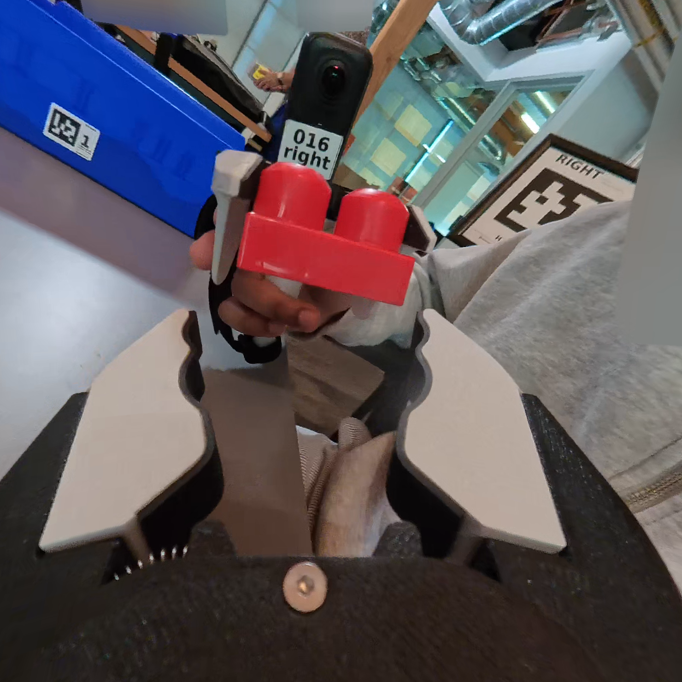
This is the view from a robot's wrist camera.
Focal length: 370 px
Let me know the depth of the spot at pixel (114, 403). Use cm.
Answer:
8.1 cm
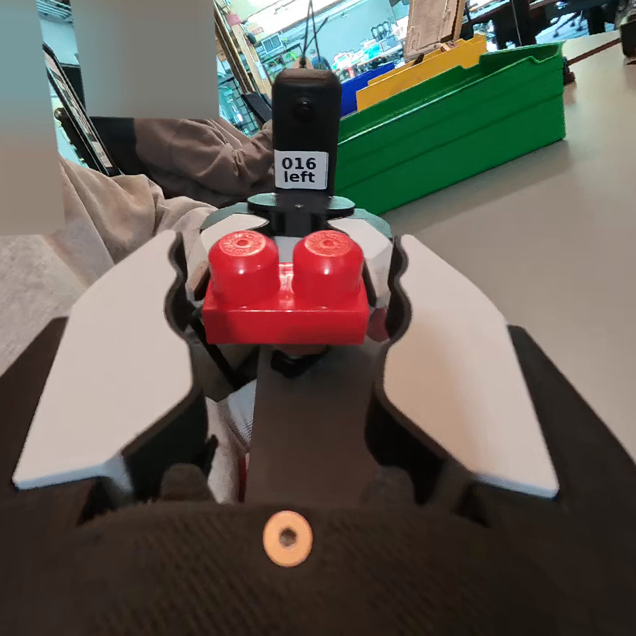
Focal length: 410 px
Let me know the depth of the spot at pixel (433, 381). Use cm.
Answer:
8.2 cm
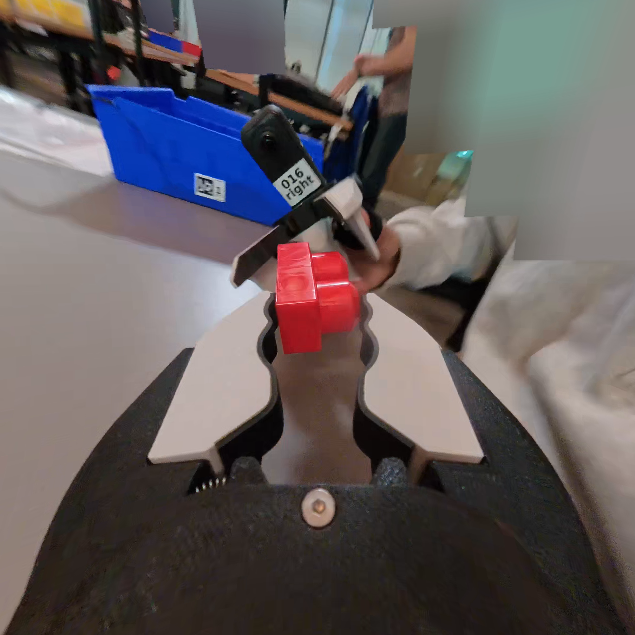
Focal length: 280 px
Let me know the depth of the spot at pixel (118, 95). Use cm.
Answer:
37.1 cm
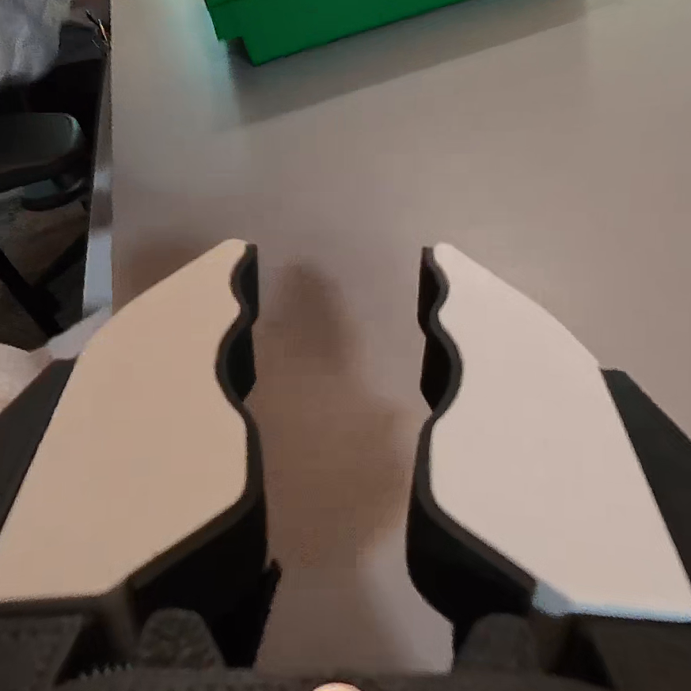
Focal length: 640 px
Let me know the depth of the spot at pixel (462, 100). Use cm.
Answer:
36.6 cm
